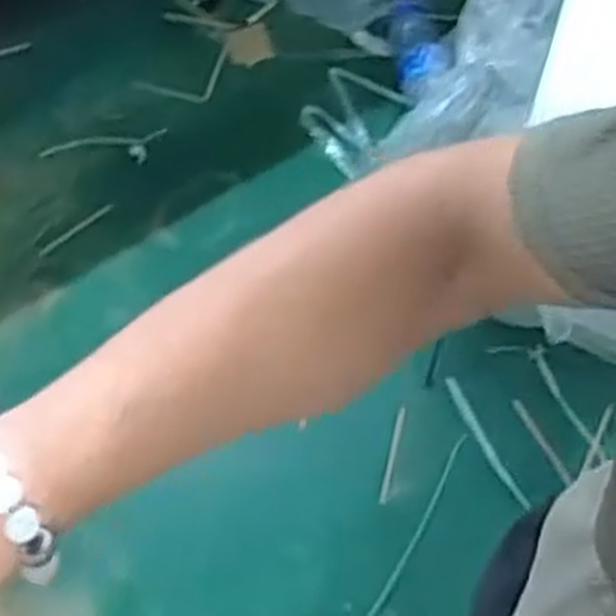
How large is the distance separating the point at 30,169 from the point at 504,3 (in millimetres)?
888

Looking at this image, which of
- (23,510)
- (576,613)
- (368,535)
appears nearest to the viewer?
(23,510)

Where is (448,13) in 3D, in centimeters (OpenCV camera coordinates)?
(29.7, -62.0, 199.9)

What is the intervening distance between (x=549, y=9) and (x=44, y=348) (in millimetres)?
965

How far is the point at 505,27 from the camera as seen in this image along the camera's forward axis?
1.554 meters

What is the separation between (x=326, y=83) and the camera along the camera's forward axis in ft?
6.147

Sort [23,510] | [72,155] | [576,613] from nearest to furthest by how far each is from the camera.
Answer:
[23,510] < [576,613] < [72,155]

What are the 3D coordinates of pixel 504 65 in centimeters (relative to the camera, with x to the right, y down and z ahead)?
(32.1, -39.7, 156.9)

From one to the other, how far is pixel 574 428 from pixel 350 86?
74.4 centimetres

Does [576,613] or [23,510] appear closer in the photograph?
[23,510]

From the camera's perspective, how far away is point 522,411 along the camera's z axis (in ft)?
5.170

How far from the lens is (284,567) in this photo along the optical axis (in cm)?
150.3

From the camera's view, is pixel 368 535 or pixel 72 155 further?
pixel 72 155

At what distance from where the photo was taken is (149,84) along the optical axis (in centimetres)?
180.2

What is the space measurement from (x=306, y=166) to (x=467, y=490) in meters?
0.628

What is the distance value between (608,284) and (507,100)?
1271 millimetres

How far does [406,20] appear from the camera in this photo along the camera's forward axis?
1925 mm

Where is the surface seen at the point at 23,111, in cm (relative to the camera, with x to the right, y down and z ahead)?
(-56.3, -38.6, 185.3)

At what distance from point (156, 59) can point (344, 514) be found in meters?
0.886

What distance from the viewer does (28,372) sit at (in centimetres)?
150.7

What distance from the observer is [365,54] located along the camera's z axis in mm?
1923

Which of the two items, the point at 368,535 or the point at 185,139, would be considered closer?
the point at 368,535

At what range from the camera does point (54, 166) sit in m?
1.774
